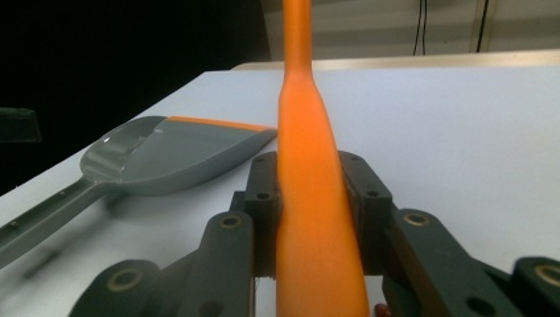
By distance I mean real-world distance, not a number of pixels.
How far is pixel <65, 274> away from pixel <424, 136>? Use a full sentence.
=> Measured in 3D, the distance from pixel <65, 274> to pixel <424, 136> is 294 millimetres.
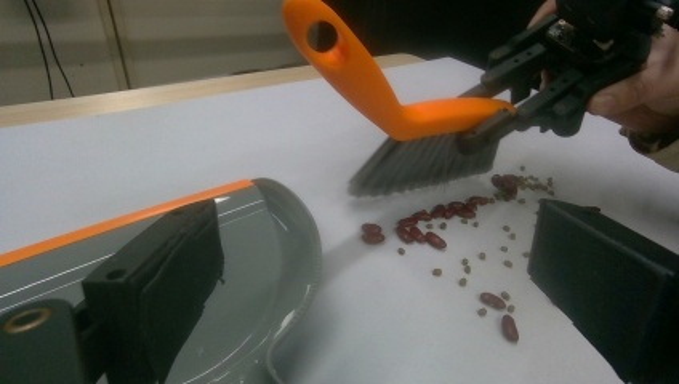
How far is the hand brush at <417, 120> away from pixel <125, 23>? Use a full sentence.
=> Measured in 3D, the distance from the hand brush at <417, 120> to pixel <125, 23> is 1372 millimetres.
